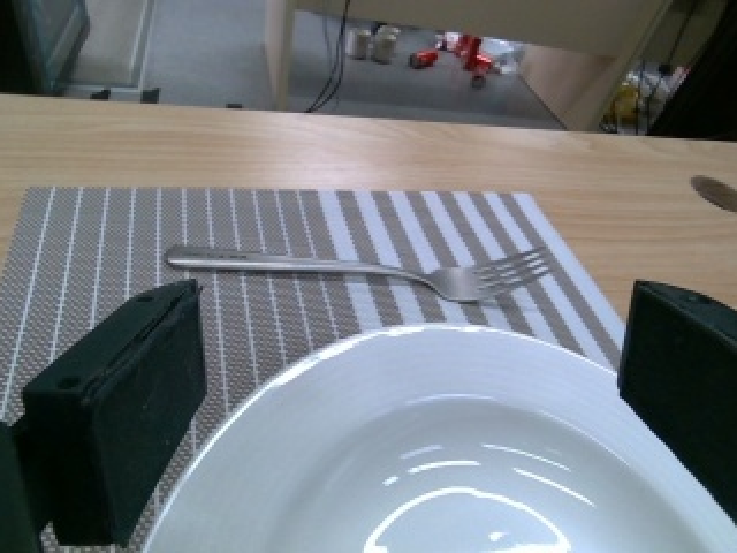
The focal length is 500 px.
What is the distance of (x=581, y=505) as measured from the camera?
0.182 m

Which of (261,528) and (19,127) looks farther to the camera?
(19,127)

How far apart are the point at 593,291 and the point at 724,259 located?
0.427ft

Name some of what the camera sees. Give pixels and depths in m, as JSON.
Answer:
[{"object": "fork", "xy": [342, 268], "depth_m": 0.257}, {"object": "plate", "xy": [434, 459], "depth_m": 0.182}]

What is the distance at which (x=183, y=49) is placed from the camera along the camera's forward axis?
1882 millimetres

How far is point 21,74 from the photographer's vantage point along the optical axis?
3.712 feet

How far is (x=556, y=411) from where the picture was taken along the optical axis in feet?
0.616

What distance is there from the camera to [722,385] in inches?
2.87

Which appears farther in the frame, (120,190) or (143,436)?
(120,190)

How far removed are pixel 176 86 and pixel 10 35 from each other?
25.62 inches

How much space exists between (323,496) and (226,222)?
0.161 metres

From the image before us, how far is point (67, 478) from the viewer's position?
6.3cm

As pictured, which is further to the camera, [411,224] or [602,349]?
[411,224]

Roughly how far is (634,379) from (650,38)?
6.529 ft

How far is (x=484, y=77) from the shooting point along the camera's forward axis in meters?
2.217

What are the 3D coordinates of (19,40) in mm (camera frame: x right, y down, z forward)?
(-758, -513, 1078)

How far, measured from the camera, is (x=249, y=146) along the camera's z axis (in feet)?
1.057

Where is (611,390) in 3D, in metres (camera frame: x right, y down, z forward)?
(0.095, 0.044, 0.194)
